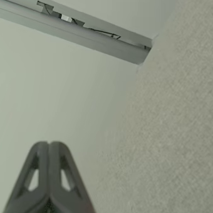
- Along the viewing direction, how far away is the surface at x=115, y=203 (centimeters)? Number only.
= 32.8
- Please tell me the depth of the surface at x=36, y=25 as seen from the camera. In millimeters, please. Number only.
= 650
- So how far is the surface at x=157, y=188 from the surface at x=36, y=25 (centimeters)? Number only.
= 49.0
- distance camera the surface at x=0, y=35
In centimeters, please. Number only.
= 64.6
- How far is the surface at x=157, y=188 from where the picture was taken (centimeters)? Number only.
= 26.9
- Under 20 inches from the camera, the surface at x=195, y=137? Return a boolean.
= True
